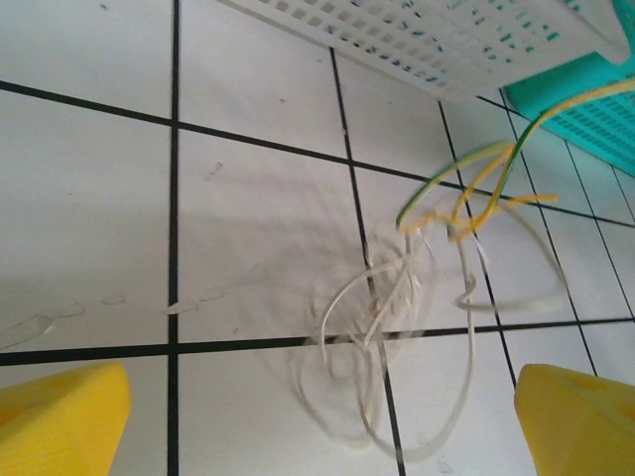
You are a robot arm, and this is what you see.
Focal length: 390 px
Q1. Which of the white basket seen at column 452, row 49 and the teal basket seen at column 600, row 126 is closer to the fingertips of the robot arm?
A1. white basket

